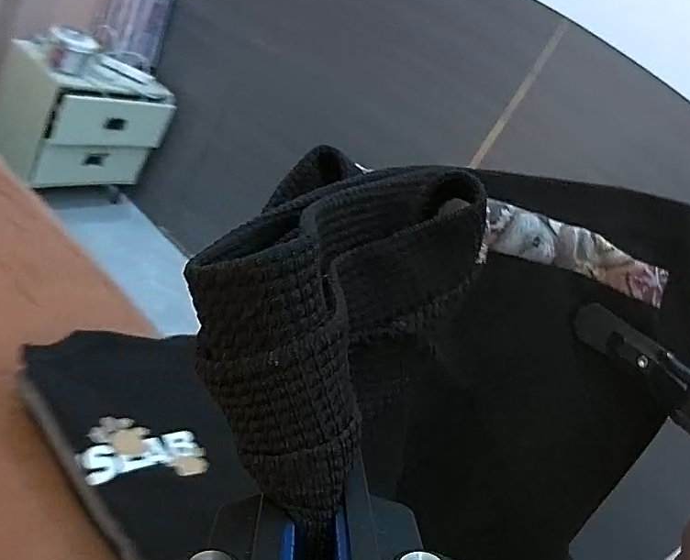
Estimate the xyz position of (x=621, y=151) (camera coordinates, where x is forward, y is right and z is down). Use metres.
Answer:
(1.071, 0.587, -0.275)

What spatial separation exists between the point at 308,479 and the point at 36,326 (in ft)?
1.962

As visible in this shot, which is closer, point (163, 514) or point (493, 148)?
point (163, 514)

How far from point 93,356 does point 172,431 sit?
11.1cm

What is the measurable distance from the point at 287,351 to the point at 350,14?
1.394 meters

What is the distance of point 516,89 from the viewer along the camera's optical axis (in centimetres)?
115.5

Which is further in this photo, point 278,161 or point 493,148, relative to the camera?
point 278,161

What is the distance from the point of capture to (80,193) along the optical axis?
1.591 meters

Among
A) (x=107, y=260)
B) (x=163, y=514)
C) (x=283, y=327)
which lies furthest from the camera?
(x=107, y=260)

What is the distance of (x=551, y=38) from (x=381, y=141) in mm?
473

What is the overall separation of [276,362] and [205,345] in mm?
12

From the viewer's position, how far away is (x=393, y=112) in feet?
4.243

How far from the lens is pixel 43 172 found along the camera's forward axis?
4.421 feet

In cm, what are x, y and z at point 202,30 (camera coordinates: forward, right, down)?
(150.8, -40.9, -74.0)

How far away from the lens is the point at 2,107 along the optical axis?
1.349 metres

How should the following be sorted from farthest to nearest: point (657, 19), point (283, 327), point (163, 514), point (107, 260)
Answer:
point (107, 260)
point (657, 19)
point (163, 514)
point (283, 327)

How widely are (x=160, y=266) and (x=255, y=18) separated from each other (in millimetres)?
746

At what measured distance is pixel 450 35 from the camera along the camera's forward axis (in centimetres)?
120.2

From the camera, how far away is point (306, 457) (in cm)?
8.8

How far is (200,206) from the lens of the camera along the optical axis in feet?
5.195

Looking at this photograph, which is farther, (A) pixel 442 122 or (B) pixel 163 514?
(A) pixel 442 122

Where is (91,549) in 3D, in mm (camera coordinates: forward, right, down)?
(407, -215, 230)

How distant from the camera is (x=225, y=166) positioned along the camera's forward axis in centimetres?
152.6
